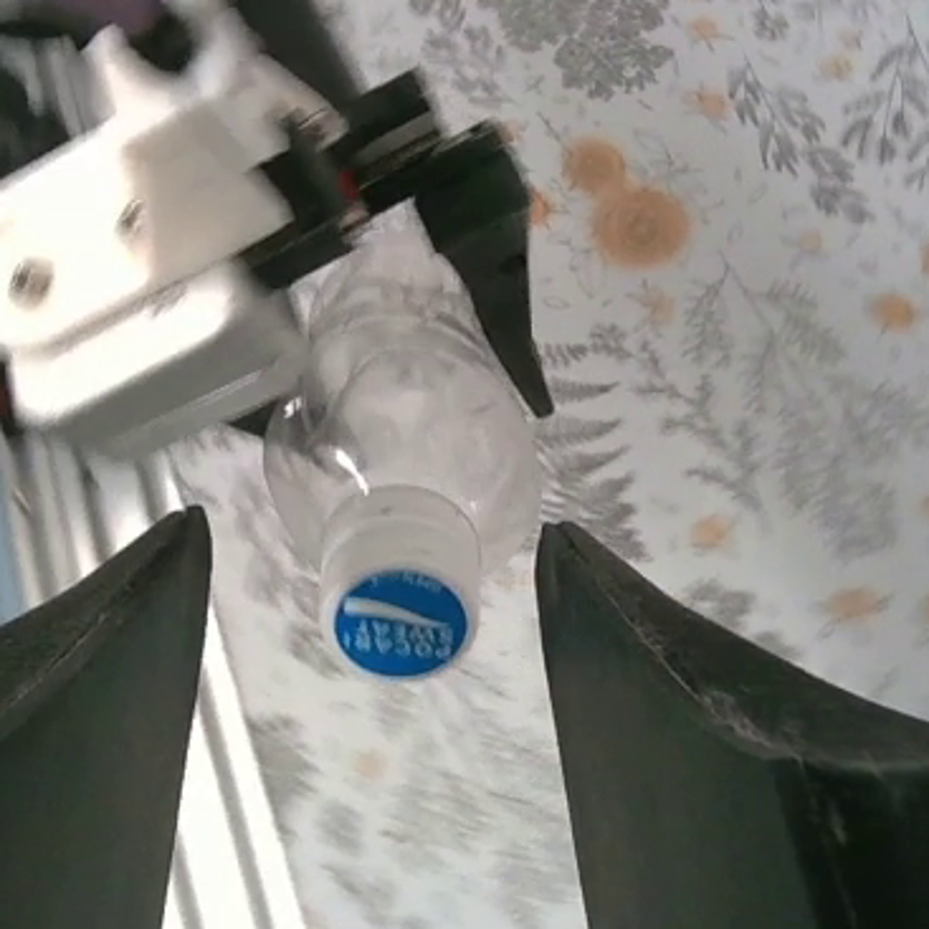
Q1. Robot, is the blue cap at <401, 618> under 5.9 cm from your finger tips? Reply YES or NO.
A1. YES.

